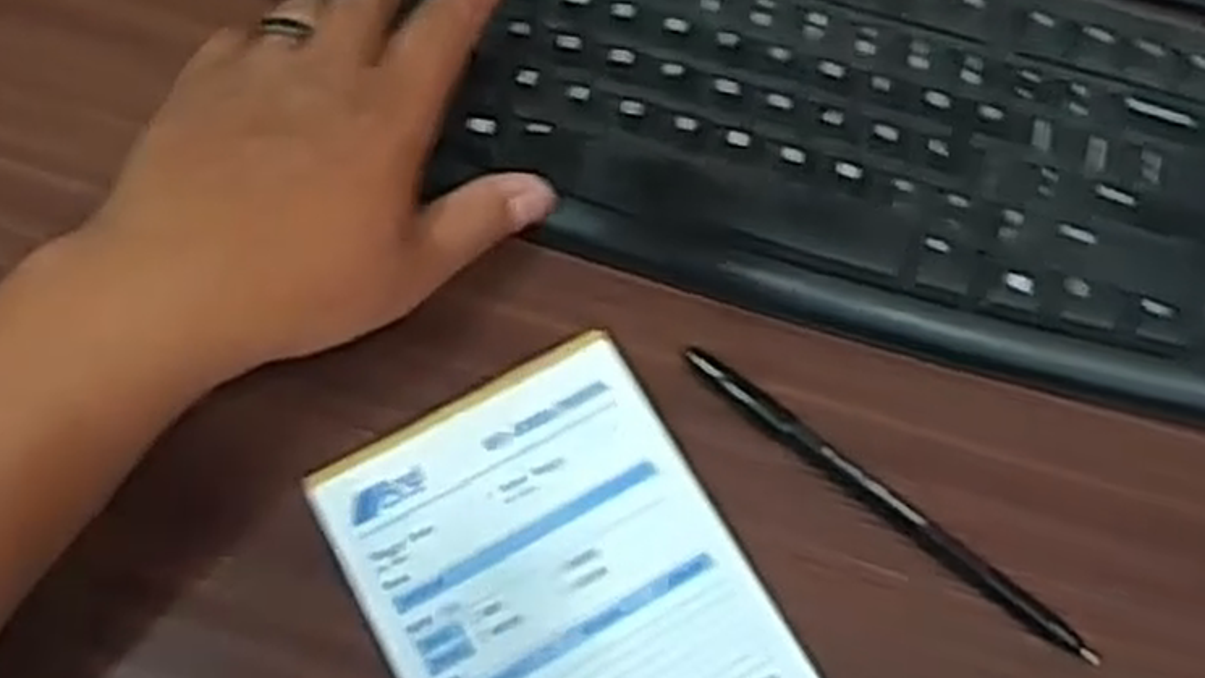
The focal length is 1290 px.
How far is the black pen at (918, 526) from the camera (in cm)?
40.3
